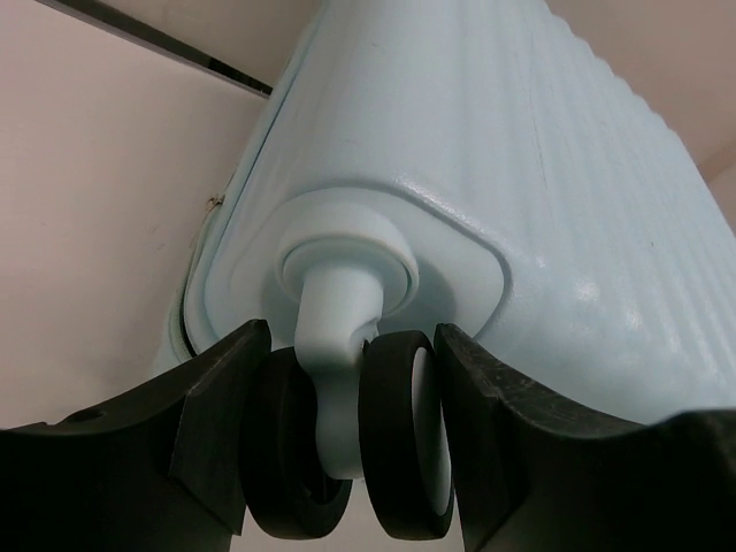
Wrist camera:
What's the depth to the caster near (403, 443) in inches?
~4.1 inches.

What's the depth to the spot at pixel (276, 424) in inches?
~4.3 inches.

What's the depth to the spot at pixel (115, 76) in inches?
~15.7 inches.

